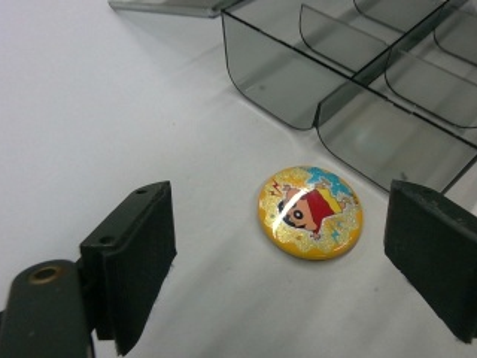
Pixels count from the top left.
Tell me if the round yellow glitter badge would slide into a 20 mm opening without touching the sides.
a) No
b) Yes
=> a)
